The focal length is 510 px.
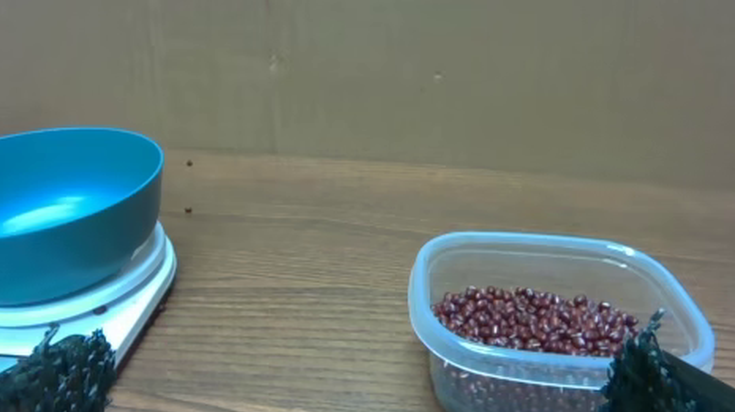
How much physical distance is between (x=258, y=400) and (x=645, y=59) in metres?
0.51

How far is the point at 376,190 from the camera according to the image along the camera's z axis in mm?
562

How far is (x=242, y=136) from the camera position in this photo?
634 mm

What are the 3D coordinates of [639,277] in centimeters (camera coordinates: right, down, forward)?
(17.3, 4.5, 32.9)

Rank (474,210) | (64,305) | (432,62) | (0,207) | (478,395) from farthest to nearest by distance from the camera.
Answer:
(432,62) > (474,210) > (0,207) > (64,305) > (478,395)

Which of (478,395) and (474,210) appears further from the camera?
(474,210)

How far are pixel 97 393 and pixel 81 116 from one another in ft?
2.14

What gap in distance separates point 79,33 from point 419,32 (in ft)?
1.31

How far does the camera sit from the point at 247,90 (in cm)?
60.6

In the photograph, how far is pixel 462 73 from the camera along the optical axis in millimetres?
573

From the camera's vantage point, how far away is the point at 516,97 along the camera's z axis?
57.8 centimetres

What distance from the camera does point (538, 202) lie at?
21.60 inches

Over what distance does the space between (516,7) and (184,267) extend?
420 millimetres

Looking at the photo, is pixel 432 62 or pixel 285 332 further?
pixel 432 62

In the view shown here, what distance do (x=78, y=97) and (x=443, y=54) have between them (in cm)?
45.3

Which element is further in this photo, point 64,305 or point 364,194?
point 364,194

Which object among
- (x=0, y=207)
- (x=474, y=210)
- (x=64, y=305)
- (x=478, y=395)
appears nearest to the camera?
(x=478, y=395)

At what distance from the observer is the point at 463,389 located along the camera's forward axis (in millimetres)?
278

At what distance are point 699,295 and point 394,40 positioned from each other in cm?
37.9

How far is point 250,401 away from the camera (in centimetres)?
31.3

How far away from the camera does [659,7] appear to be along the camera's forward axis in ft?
1.70

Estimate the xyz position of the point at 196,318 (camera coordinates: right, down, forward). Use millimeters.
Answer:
(-123, 81, 375)

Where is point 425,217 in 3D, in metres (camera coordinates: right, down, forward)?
(0.058, 0.010, 0.513)
